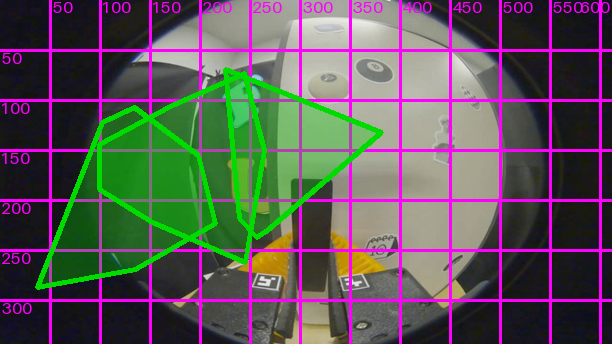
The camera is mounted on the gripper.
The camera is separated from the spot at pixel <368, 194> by 17 cm.
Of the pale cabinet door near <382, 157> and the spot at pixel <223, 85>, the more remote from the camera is the spot at pixel <223, 85>.
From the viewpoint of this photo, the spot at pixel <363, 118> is 16 cm away.
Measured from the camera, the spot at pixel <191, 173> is 74 cm away.
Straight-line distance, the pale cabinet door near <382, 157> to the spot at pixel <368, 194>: 5 cm.
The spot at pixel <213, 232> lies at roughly 75 cm from the camera.
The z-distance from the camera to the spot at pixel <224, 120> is 74 cm.
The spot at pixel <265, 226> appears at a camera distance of 72 cm.
